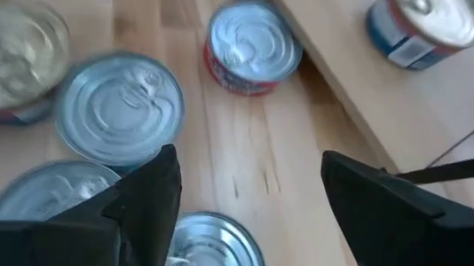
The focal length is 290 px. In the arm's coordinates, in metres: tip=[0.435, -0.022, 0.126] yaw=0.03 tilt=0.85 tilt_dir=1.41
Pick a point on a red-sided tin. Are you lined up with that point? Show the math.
Red-sided tin: at (252, 49)
Spot straight below the gripper: (207, 210)
Offset right in the picture ≈ 0.028 m
Offset up in the picture ≈ 0.129 m
Picture right, in the arm's axes = (cos(yaw), sin(yaw)) = (cos(0.03), sin(0.03)) = (1.000, 0.030)
Picture up, in the arm's axes = (-sin(yaw), cos(yaw)) = (-0.030, 1.000)
Move = offset right · picture right + offset up · picture up = 0.028 · (1.000, 0.030) + 0.129 · (-0.030, 1.000) = (0.024, 0.130) m
Goal = tip + move = (0.435, -0.022) + (0.024, 0.130) = (0.459, 0.108) m
Distance to move = √(0.024² + 0.130²) = 0.132 m
Lined up (within 0.02 m)? 0.132 ≥ 0.02, so no
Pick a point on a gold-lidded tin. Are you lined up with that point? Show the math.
Gold-lidded tin: at (423, 24)
Spot straight below the gripper: (207, 210)
Offset right in the picture ≈ 0.150 m
Offset up in the picture ≈ 0.130 m
Picture right, in the arm's axes = (cos(yaw), sin(yaw)) = (cos(0.03), sin(0.03)) = (1.000, 0.030)
Picture up, in the arm's axes = (-sin(yaw), cos(yaw)) = (-0.030, 1.000)
Move = offset right · picture right + offset up · picture up = 0.150 · (1.000, 0.030) + 0.130 · (-0.030, 1.000) = (0.146, 0.135) m
Goal = tip + move = (0.435, -0.022) + (0.146, 0.135) = (0.581, 0.113) m
Distance to move = √(0.146² + 0.135²) = 0.199 m
Lined up (within 0.02 m)? 0.199 ≥ 0.02, so no
